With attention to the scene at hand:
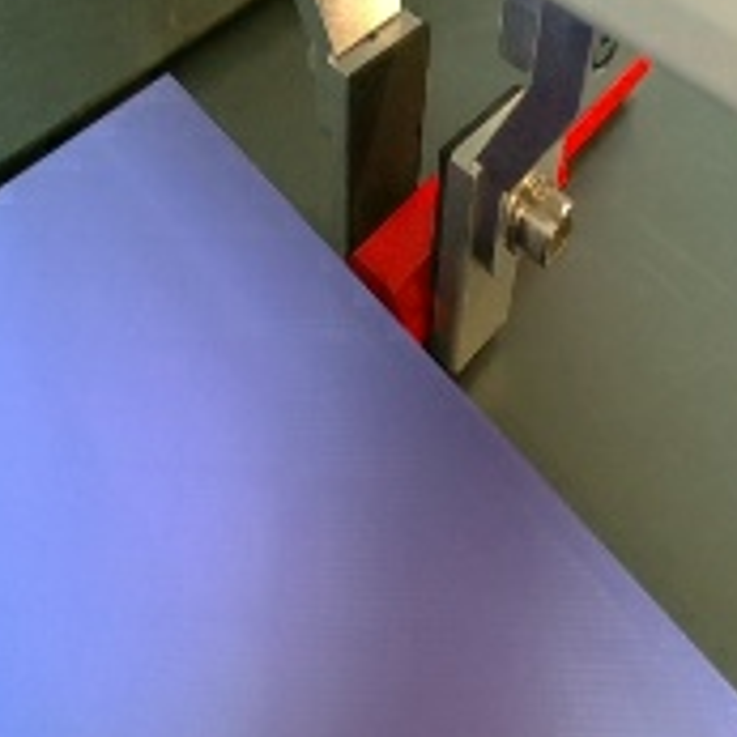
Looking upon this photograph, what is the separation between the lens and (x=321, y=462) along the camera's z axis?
0.074 m

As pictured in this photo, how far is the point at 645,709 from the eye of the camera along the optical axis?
0.061m

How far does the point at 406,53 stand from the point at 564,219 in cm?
4.3

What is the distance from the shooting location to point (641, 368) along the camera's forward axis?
14.5cm

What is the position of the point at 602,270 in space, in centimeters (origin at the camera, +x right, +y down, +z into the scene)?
(5.6, -1.7, 15.9)

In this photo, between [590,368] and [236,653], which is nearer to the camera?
[236,653]

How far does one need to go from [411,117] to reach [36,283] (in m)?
0.087

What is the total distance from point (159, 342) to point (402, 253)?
0.241ft

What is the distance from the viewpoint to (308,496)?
72 millimetres

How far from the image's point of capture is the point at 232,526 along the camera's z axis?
7.1 centimetres

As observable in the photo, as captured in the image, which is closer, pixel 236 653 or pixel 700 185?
pixel 236 653

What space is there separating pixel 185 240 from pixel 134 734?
0.159 ft

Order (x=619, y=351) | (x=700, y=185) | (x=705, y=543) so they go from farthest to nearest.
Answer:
(x=700, y=185), (x=619, y=351), (x=705, y=543)

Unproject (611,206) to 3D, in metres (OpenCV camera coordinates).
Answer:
(0.061, -0.030, 0.169)

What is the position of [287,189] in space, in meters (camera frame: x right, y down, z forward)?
(-0.021, -0.035, 0.175)

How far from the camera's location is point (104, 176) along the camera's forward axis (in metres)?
0.097

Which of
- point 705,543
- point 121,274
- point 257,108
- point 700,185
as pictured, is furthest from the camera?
point 257,108

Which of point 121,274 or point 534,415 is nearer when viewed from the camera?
point 121,274

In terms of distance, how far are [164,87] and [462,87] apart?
108 mm

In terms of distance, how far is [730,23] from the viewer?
6.1cm

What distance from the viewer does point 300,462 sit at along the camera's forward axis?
74 millimetres

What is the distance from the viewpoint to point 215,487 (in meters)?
0.073
